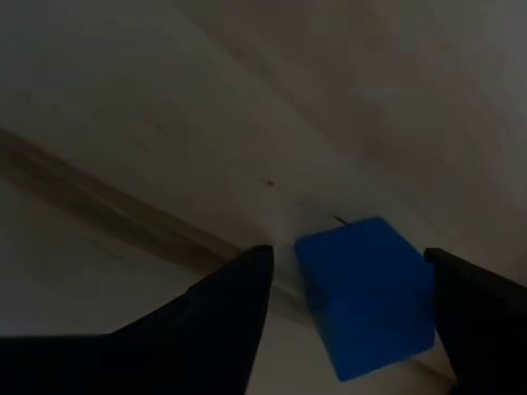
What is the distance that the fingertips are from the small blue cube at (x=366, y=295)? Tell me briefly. 22 mm in a straight line.
